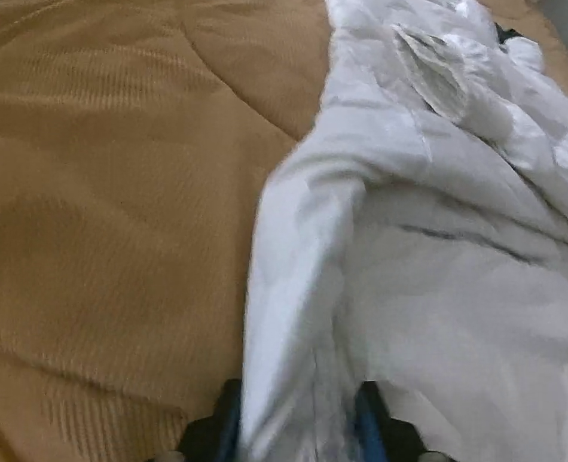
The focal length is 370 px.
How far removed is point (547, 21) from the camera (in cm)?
110.6

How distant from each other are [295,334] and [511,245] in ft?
0.462

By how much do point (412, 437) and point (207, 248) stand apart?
0.089 meters

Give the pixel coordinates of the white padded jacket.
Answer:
(475,264)

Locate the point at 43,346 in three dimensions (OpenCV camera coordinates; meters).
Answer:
(-0.072, 0.031, 0.088)

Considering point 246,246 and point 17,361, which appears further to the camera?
point 246,246

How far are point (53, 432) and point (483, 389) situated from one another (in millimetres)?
146

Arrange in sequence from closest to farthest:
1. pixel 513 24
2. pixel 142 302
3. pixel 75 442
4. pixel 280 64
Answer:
pixel 75 442 → pixel 142 302 → pixel 280 64 → pixel 513 24

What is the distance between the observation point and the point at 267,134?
167 millimetres

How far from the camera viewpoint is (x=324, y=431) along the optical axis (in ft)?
0.284

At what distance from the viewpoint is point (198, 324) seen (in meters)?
0.112

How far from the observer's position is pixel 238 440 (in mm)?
80

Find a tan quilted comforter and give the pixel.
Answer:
(27, 181)

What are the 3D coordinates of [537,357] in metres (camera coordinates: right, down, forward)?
(0.113, 0.052, 0.128)

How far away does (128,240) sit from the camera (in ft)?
0.381

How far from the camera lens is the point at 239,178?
14.7 cm

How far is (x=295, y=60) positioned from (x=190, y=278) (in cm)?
14.9

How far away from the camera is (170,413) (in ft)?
0.310

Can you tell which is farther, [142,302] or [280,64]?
[280,64]
